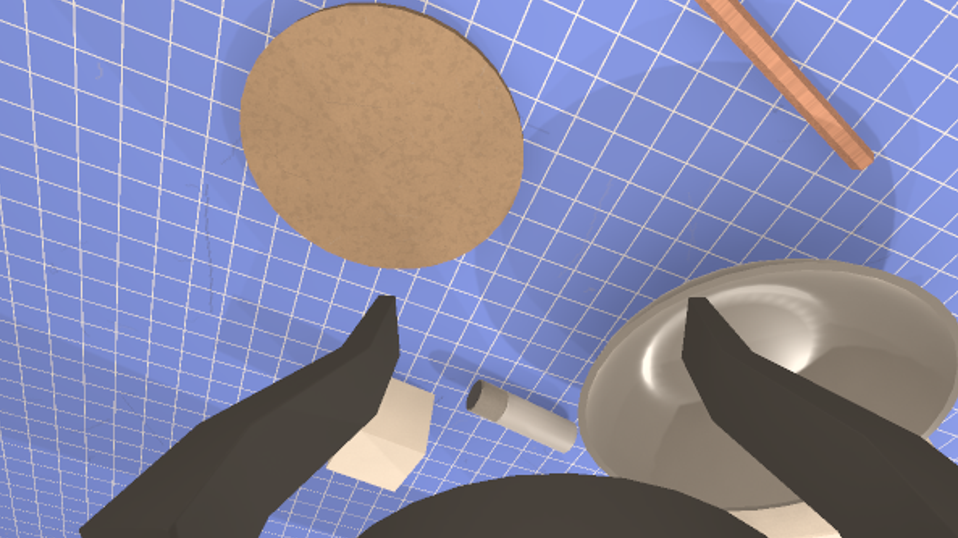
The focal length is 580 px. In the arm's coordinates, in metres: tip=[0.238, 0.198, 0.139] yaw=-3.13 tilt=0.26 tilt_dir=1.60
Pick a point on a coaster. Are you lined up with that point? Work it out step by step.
Coaster: at (382, 136)
Where the gripper would land: (536, 221)
Offset right in the picture: about -0.049 m
Offset up in the picture: about 0.034 m
Picture right, in the arm's axes = (cos(yaw), sin(yaw)) = (cos(-3.13), sin(-3.13)) = (-1.000, -0.012)
Picture up, in the arm's axes = (-sin(yaw), cos(yaw)) = (0.012, -1.000)
Move = offset right * picture right + offset up * picture up = -0.049 * (-1.000, -0.012) + 0.034 * (0.012, -1.000) = (0.049, -0.033) m
Goal = tip + move = (0.238, 0.198) + (0.049, -0.033) = (0.287, 0.165) m
Length of the move = sqrt(0.049^2 + (-0.033)^2) = 0.059 m
Lined up (within 0.02 m)? 0.059 >= 0.02, so no
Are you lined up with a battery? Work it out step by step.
Battery: at (521, 416)
Where the gripper would land: (536, 221)
Offset right in the picture: about -0.004 m
Offset up in the picture: about -0.090 m
Picture right, in the arm's axes = (cos(yaw), sin(yaw)) = (cos(-3.13), sin(-3.13)) = (-1.000, -0.012)
Picture up, in the arm's axes = (-sin(yaw), cos(yaw)) = (0.012, -1.000)
Move = offset right * picture right + offset up * picture up = -0.004 * (-1.000, -0.012) + (-0.090) * (0.012, -1.000) = (0.003, 0.090) m
Goal = tip + move = (0.238, 0.198) + (0.003, 0.090) = (0.241, 0.288) m
Length of the move = sqrt(0.003^2 + 0.090^2) = 0.090 m
Lined up (within 0.02 m)? 0.090 >= 0.02, so no
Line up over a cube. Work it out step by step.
Cube: at (388, 438)
Where the gripper would land: (536, 221)
Offset right in the picture: about -0.057 m
Offset up in the picture: about -0.083 m
Picture right, in the arm's axes = (cos(yaw), sin(yaw)) = (cos(-3.13), sin(-3.13)) = (-1.000, -0.012)
Picture up, in the arm's axes = (-sin(yaw), cos(yaw)) = (0.012, -1.000)
Move = offset right * picture right + offset up * picture up = -0.057 * (-1.000, -0.012) + (-0.083) * (0.012, -1.000) = (0.056, 0.084) m
Goal = tip + move = (0.238, 0.198) + (0.056, 0.084) = (0.294, 0.282) m
Length of the move = sqrt(0.056^2 + 0.084^2) = 0.101 m
Lined up already (within 0.02 m)? 0.101 >= 0.02, so no
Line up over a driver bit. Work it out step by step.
Driver bit: at (781, 70)
Where the gripper would land: (536, 221)
Offset right in the picture: about 0.068 m
Offset up in the picture: about 0.053 m
Picture right, in the arm's axes = (cos(yaw), sin(yaw)) = (cos(-3.13), sin(-3.13)) = (-1.000, -0.012)
Picture up, in the arm's axes = (-sin(yaw), cos(yaw)) = (0.012, -1.000)
Move = offset right * picture right + offset up * picture up = 0.068 * (-1.000, -0.012) + 0.053 * (0.012, -1.000) = (-0.067, -0.054) m
Goal = tip + move = (0.238, 0.198) + (-0.067, -0.054) = (0.171, 0.144) m
Length of the move = sqrt((-0.067)^2 + (-0.054)^2) = 0.086 m
Lined up already (within 0.02 m)? 0.086 >= 0.02, so no
